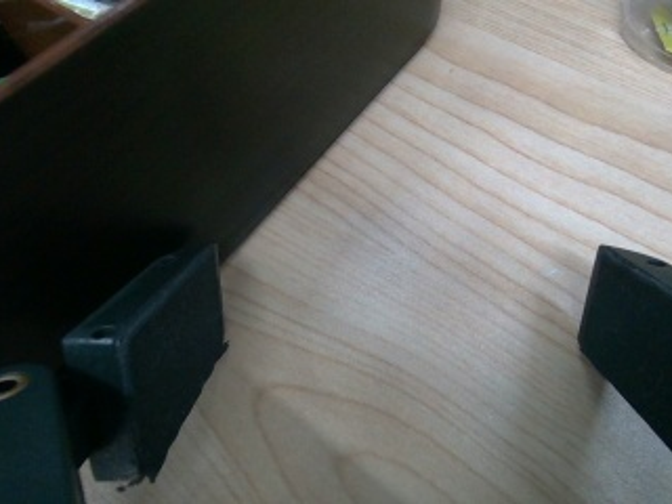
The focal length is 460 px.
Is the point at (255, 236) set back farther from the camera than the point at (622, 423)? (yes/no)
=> yes
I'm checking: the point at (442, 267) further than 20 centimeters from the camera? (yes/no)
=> no
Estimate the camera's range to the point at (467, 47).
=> About 14.3 centimeters from the camera.
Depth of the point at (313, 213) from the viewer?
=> That's 11.6 centimeters.
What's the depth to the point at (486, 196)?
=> Looks like 11.6 centimeters.
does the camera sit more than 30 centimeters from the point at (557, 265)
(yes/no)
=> no
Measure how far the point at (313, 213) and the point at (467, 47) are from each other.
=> Roughly 7.8 centimeters in a straight line.
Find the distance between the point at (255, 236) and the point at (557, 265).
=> Approximately 7.3 centimeters.
